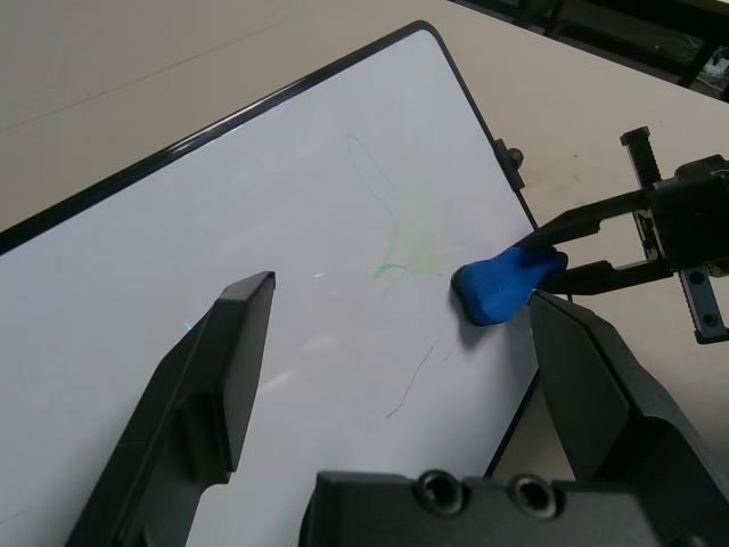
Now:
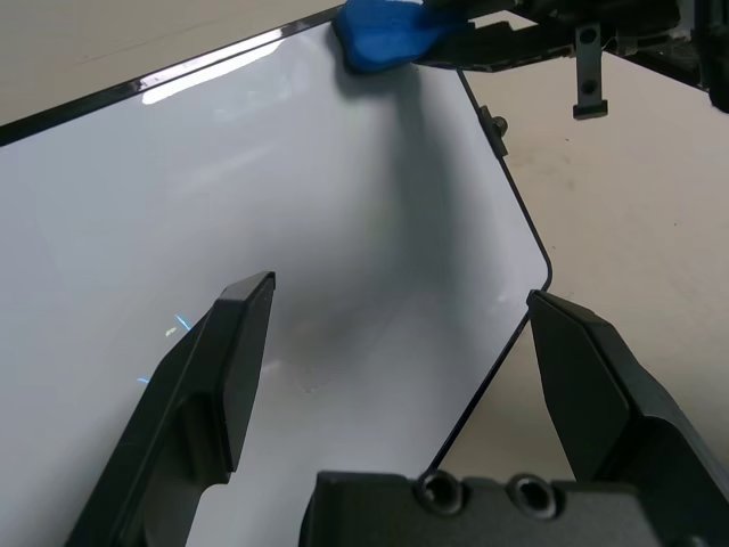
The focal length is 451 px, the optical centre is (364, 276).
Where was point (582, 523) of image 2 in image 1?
on the gripper
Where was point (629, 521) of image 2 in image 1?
on the gripper
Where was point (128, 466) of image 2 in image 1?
on the gripper
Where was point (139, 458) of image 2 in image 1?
on the gripper
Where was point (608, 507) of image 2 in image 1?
on the gripper
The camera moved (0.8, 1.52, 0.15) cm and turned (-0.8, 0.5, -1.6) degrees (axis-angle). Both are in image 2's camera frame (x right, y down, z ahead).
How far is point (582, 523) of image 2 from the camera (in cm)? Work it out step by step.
Same point in image 1: it moves with the camera, so can't triangulate
Depth by eye ≈ 5.6 cm
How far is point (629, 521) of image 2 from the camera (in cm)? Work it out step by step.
Same point in image 1: it moves with the camera, so can't triangulate
Depth by eye ≈ 5.7 cm
